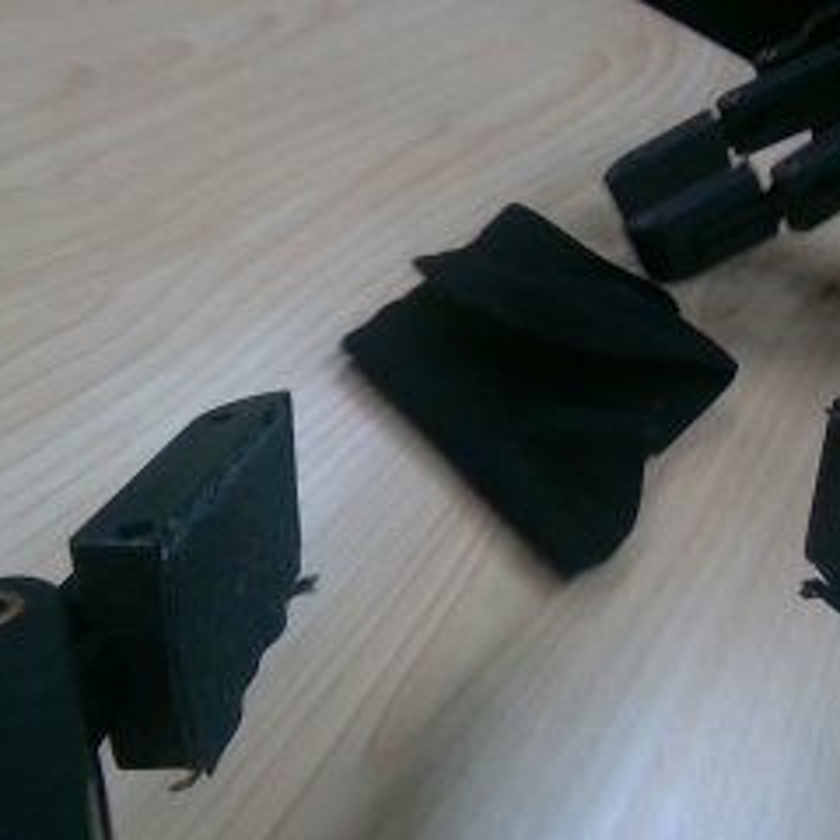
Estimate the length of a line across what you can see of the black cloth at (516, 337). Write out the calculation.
True size ~ 8.5 cm
Edge pixels: (436, 257), (641, 463)
Size in the image = sqrt((641 - 436)**2 + (463 - 257)**2) = 291 px
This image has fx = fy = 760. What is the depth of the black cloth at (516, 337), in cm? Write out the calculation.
Depth = focal length * true size / size in the image = 760 * 8.5 / 291 = 22.2 cm
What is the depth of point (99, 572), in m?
0.066
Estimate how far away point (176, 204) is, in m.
0.234
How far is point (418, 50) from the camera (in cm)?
34.0
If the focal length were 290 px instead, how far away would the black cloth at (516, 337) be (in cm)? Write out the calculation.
Depth = focal length * true size / size in the image = 290 * 8.5 / 291 = 8.5 cm
